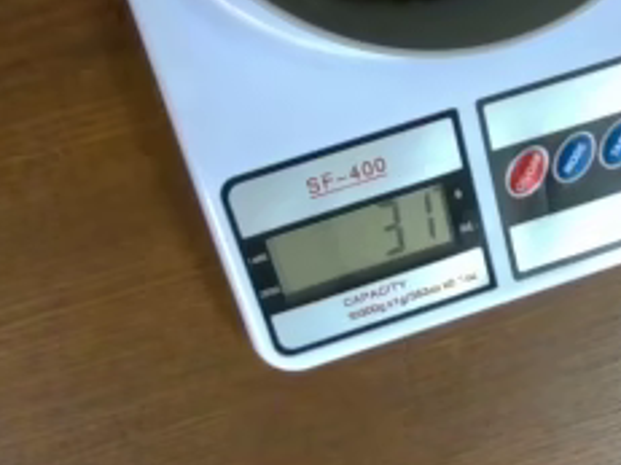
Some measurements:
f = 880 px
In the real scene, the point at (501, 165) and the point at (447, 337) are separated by 61 mm, point to point.
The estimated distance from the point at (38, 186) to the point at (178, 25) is 65 mm.
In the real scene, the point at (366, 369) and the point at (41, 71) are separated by 129 mm, point to point.
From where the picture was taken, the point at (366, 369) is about 277 mm away.
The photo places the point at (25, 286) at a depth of 264 mm.
